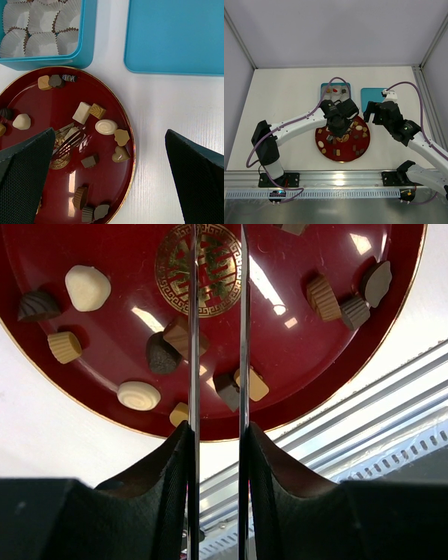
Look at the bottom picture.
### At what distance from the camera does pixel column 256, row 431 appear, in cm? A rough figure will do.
approx. 13 cm

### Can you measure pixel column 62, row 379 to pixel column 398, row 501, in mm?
approx. 268 mm

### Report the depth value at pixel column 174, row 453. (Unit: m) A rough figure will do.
approx. 0.10 m

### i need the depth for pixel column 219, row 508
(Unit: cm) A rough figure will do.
approx. 38 cm

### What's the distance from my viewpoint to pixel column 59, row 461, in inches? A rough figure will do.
approx. 13 in

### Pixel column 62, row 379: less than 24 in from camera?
yes

